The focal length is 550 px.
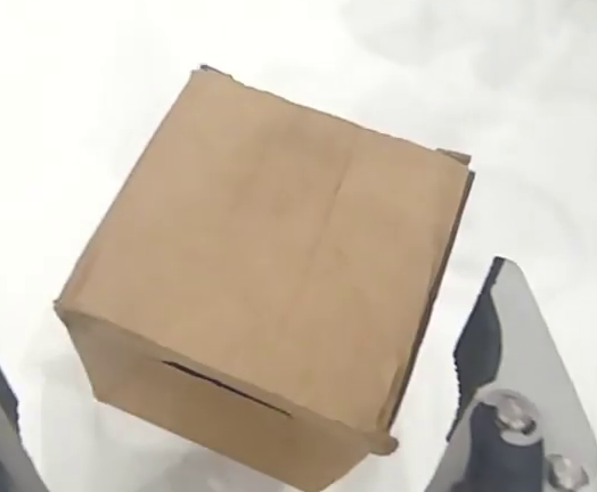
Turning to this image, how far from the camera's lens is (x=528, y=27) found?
0.321 metres

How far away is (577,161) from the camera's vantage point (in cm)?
27.6

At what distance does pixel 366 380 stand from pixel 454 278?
146 mm

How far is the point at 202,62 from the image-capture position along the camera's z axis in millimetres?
265

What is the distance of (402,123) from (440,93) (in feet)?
0.102

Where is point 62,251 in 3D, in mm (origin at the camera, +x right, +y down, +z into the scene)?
(-92, 2, 203)

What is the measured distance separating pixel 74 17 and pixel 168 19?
4.8 cm

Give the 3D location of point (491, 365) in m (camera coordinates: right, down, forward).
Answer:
(0.034, 0.021, 0.102)

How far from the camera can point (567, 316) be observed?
0.758 feet

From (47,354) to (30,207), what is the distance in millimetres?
64

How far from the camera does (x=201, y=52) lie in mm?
268

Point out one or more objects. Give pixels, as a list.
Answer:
- carton (278,259)

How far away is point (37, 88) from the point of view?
24.0cm

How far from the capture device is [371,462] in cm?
18.6

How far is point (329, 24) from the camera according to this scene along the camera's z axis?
0.965 feet
